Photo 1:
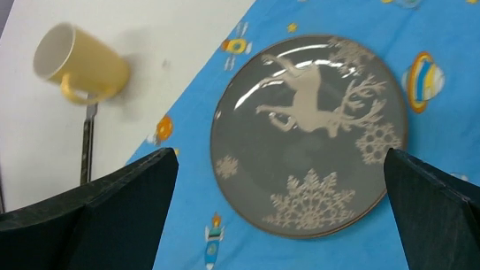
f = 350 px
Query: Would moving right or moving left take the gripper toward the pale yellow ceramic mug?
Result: left
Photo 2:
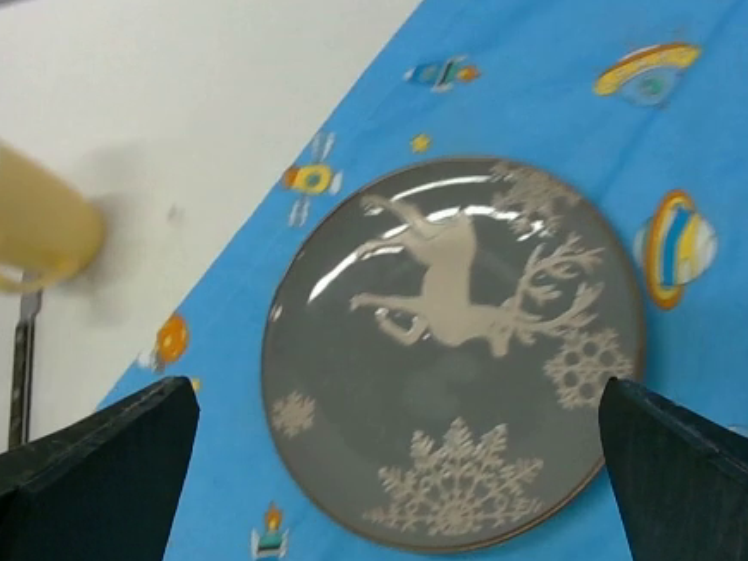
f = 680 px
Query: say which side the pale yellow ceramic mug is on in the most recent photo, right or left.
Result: left
